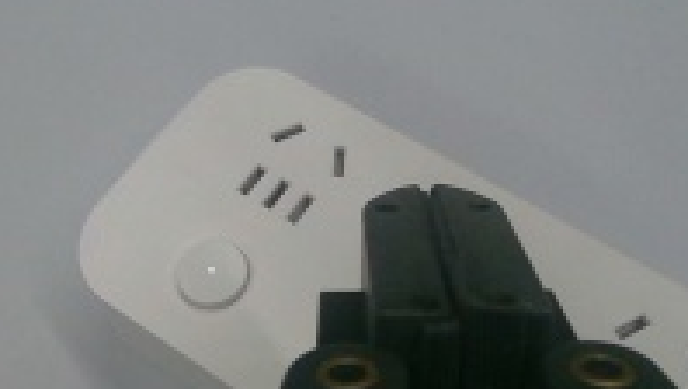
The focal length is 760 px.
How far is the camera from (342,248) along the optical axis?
15.6 cm

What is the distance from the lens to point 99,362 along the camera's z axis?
0.576 feet

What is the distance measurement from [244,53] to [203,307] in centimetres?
9.5

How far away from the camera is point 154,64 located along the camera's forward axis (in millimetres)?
217

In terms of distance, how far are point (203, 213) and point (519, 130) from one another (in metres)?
0.095

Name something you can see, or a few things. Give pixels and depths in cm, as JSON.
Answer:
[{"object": "round white button", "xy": [210, 272], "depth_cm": 15.1}]

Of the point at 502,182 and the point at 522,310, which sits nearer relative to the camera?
the point at 522,310

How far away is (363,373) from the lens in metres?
0.072

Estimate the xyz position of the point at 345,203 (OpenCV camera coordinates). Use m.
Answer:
(0.000, 0.002, 0.161)

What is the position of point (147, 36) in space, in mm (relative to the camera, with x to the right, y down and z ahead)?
(-58, -46, 222)

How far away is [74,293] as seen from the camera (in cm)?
18.3

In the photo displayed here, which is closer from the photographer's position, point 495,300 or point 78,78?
point 495,300

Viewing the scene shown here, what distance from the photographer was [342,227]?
15.8 cm

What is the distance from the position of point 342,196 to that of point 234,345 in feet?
0.127

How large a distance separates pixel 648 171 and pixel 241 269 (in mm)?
117

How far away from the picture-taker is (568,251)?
0.514 feet

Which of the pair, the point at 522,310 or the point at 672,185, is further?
the point at 672,185

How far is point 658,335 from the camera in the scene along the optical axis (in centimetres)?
14.9
